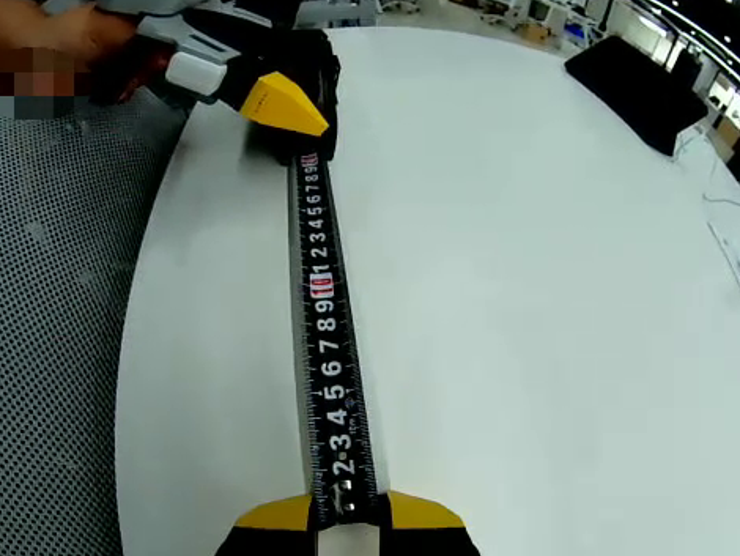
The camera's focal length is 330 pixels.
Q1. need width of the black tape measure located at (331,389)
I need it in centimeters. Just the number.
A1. 2.4

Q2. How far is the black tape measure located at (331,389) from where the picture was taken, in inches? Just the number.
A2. 5.0

